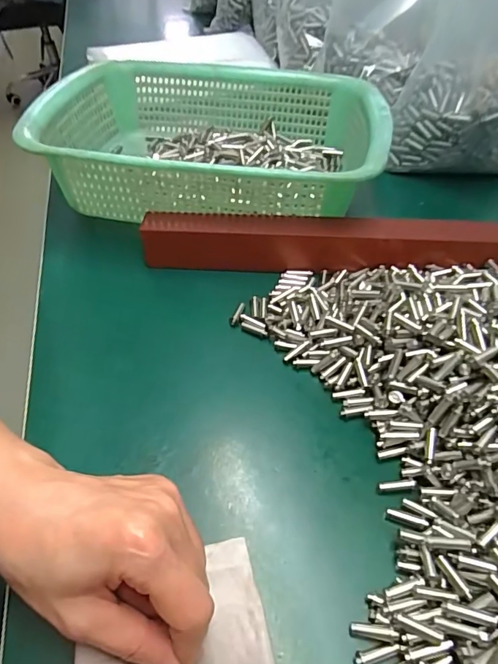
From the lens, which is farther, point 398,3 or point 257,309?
point 398,3

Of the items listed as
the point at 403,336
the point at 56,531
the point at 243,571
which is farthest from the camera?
the point at 403,336

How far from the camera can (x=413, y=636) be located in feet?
0.63

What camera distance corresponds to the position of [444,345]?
274 mm

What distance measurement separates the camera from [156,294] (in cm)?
44.7

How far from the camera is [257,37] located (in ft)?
2.33

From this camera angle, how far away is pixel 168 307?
449 millimetres

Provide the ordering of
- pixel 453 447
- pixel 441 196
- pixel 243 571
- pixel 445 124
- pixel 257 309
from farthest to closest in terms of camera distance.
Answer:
pixel 441 196, pixel 445 124, pixel 257 309, pixel 453 447, pixel 243 571

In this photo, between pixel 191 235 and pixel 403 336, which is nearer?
pixel 403 336

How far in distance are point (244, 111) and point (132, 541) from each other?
46.3 centimetres

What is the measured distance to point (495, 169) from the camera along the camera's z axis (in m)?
0.47

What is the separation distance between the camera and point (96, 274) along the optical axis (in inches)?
17.20

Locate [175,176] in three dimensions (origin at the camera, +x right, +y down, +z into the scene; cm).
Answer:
(-5.7, -11.7, 35.3)

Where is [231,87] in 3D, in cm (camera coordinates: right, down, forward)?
(-1.9, -25.5, 49.3)

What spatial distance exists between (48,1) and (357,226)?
244.7cm

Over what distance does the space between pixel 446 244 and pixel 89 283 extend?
12.56 inches

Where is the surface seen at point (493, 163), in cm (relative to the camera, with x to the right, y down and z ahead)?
(23.9, -16.2, 45.8)

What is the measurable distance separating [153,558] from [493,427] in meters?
0.18

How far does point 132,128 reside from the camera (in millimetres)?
522

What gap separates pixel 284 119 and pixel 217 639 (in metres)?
0.48

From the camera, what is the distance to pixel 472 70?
0.47 metres

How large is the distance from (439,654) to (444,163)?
42.9cm

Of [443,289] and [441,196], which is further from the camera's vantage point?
[441,196]
